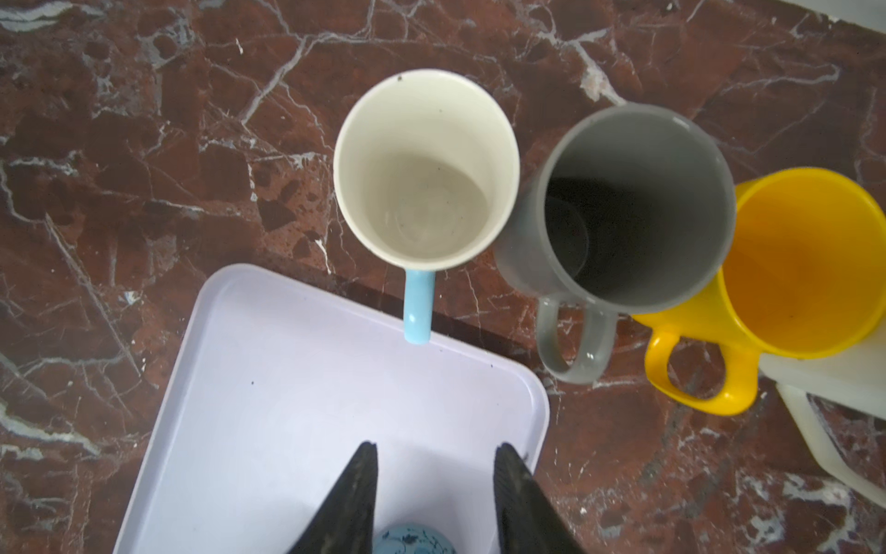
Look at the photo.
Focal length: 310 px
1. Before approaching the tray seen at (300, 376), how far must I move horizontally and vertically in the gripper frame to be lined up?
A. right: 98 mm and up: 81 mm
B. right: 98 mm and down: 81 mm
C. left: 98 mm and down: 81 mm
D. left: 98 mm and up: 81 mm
C. left: 98 mm and down: 81 mm
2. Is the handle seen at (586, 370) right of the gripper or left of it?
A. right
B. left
A. right
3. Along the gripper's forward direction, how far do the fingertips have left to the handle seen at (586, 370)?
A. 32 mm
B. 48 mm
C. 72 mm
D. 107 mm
B. 48 mm
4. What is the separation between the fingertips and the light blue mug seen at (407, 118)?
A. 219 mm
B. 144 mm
B. 144 mm
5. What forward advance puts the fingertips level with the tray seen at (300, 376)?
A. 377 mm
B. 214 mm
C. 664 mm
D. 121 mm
D. 121 mm
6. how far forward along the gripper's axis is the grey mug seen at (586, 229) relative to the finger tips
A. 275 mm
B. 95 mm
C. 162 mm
C. 162 mm
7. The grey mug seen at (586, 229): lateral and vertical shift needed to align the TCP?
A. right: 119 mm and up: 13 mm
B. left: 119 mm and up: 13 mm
A. right: 119 mm and up: 13 mm
